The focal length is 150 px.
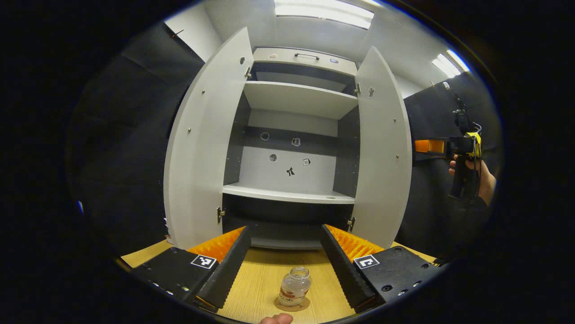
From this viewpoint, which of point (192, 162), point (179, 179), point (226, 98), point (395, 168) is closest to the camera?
point (179, 179)

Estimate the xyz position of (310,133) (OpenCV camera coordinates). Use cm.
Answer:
(11.3, -16.8, 67.1)

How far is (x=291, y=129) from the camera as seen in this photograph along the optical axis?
2.177 ft

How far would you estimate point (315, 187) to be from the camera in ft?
2.204

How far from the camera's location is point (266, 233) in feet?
1.544

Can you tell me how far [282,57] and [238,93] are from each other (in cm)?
28.6

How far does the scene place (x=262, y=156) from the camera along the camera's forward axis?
0.650 meters

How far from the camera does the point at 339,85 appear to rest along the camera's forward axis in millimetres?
551

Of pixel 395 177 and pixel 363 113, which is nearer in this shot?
pixel 395 177

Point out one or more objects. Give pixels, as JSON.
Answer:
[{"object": "coaster", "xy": [292, 305]}]

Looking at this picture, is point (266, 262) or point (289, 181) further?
point (289, 181)

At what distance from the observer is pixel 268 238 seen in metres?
0.432

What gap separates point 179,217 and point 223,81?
344 millimetres

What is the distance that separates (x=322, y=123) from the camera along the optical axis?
2.224 ft

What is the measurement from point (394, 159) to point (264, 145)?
53.0 cm

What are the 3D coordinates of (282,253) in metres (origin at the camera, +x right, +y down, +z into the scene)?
(-0.019, 0.421, 0.490)

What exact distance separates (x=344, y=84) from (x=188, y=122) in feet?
2.153

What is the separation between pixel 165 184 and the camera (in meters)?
0.151
